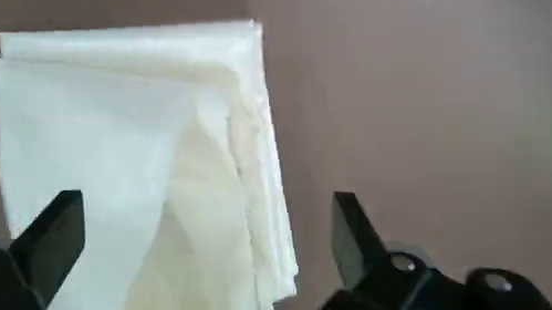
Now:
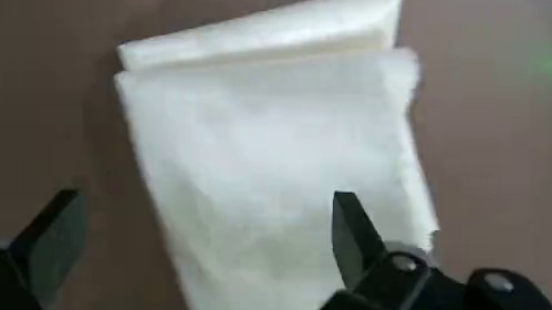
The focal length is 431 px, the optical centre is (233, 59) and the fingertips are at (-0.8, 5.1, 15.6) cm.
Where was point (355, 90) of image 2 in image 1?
[166, 116]
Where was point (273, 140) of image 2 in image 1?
[94, 147]
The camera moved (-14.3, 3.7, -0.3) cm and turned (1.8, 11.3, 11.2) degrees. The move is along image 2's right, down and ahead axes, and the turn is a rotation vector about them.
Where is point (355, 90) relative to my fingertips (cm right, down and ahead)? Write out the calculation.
Same point in image 1: (166, 116)
Lens distortion: small
With the camera's turn undone = (166, 116) rotated by (-1.8, -11.3, -11.2) degrees = (90, 154)
Disparity in x = 90 - 355 = -265 px
Pixels from centre = 90 - 233 = -143 px
Depth = (focal length × move right - pixels from centre × move ahead) / disparity = (431 × (-14.3) - (-143) × (-0.3)) / (-265) = (-6163.3 - 42.9) / (-265) = -6206.2 / (-265) = 23.4 cm
Right of the camera = (x - centre x) × depth / focal length = (355 - 233) × 23.4 / 431 = 6.6 cm
Down from the camera = (y - centre y) × depth / focal length = (90 - 59) × 23.4 / 431 = 1.7 cm
Offset = (right, down, depth) - fingertips = (6.6, 1.7, 23.4) - (-0.8, 5.1, 15.6) = (7.4, -3.4, 7.8) cm
Between the fingers? no
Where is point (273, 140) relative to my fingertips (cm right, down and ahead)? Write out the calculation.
Same point in image 1: (94, 147)
Lens distortion: small
With the camera's turn undone = (94, 147) rotated by (-1.8, -11.3, -11.2) degrees = (15, 206)
Disparity in x = 15 - 273 = -258 px
Pixels from centre = 15 - 233 = -218 px
Depth = (focal length × move right - pixels from centre × move ahead) / disparity = (431 × (-14.3) - (-218) × (-0.3)) / (-258) = (-6163.3 - 65.4) / (-258) = -6228.7 / (-258) = 24.1 cm
Right of the camera = (x - centre x) × depth / focal length = (273 - 233) × 24.1 / 431 = 2.2 cm
Down from the camera = (y - centre y) × depth / focal length = (140 - 59) × 24.1 / 431 = 4.5 cm
Offset = (right, down, depth) - fingertips = (2.2, 4.5, 24.1) - (-0.8, 5.1, 15.6) = (3.0, -0.6, 8.5) cm
Between the fingers? no
